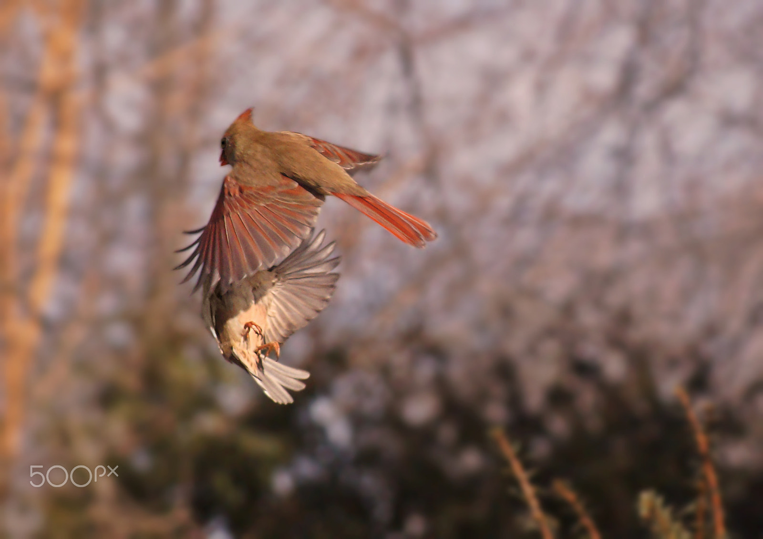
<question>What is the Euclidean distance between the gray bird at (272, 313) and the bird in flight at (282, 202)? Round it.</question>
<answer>Close to 4 inches.</answer>
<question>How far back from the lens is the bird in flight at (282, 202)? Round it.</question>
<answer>The depth is 42 inches.</answer>
